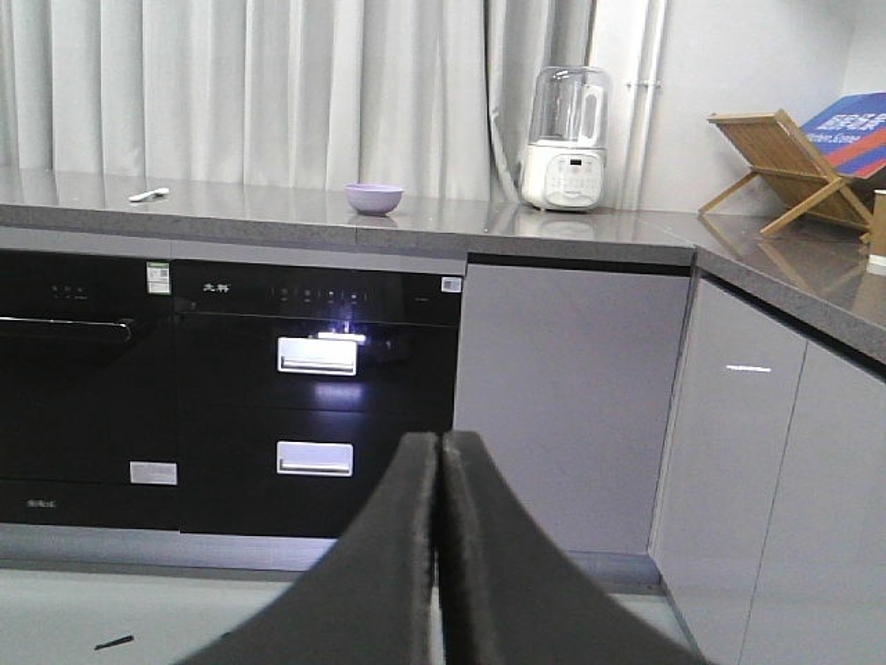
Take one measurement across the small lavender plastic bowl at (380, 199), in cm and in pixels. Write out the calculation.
Real span ≈ 11.4 cm
Edge pixels: (347, 197), (399, 201)
Span in pixels = sqrt((399 - 347)^2 + (201 - 197)^2) = 52 px
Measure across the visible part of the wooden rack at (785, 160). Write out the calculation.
Real span ≈ 24.1 cm
Edge pixels: (785, 112), (785, 225)
Span in pixels = 225 - 112 = 113 px
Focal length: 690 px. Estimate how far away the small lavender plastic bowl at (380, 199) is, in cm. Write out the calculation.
Distance from the camera = focal length * real span / span in pixels = 690 * 11.4 / 52 = 151.3 cm
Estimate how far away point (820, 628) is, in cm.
95.0
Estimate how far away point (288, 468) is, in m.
1.535
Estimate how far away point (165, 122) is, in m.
1.940
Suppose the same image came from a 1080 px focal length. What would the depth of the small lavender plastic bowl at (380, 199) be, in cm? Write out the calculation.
Distance from the camera = focal length * real span / span in pixels = 1080 * 11.4 / 52 = 236.8 cm
